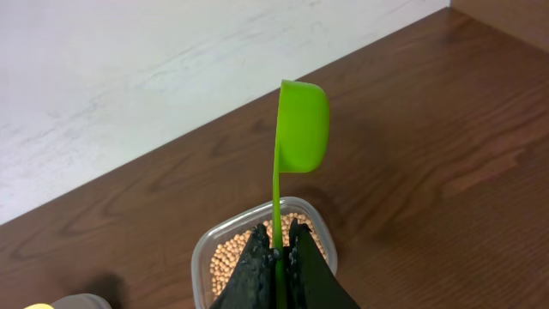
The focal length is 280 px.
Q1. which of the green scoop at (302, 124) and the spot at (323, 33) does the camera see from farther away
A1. The spot at (323, 33).

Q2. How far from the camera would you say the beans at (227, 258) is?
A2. 33.8 cm.

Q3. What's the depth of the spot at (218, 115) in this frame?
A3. 59.6 cm.

